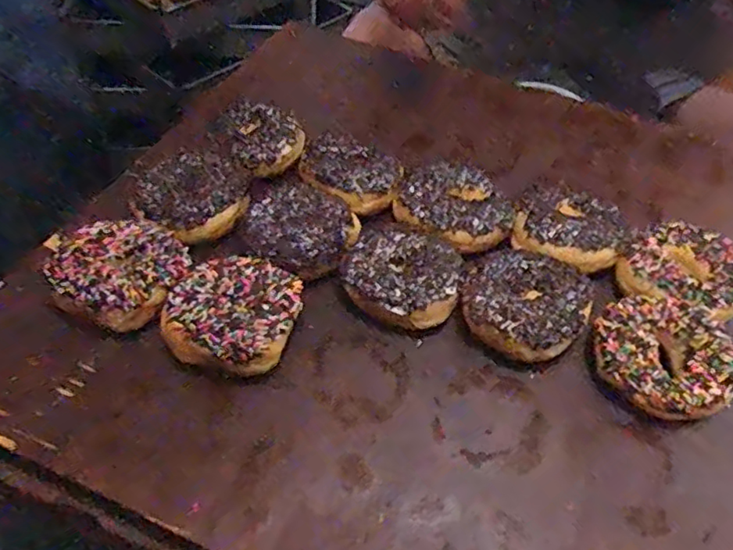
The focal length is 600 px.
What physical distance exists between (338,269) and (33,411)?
23.5cm

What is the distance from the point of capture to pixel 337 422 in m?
0.410

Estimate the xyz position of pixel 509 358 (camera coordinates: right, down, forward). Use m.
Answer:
(0.102, 0.060, 0.428)

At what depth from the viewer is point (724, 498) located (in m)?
0.378

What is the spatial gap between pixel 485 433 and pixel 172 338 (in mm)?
222

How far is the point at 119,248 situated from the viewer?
0.472 metres

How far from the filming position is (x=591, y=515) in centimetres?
37.2

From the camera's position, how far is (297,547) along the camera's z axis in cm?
35.8

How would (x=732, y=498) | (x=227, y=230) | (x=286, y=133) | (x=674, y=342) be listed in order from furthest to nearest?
(x=286, y=133) → (x=227, y=230) → (x=674, y=342) → (x=732, y=498)

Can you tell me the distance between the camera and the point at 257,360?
40.8 cm

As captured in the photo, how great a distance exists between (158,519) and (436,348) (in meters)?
0.213

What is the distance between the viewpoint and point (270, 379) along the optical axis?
42.7cm

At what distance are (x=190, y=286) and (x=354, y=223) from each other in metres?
0.142

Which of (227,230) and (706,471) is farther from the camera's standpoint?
(227,230)

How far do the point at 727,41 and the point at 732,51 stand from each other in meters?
0.014

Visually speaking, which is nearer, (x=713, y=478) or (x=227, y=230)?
(x=713, y=478)

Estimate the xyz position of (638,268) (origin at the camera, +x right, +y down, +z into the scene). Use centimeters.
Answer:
(21.3, -0.5, 46.9)

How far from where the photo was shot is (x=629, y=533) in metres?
0.364

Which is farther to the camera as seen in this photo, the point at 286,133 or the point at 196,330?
the point at 286,133

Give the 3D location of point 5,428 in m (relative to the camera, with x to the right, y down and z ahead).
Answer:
(-0.241, 0.103, 0.401)

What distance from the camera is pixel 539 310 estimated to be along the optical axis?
42.9cm

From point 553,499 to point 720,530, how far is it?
100 mm

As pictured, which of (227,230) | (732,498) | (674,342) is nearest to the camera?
(732,498)
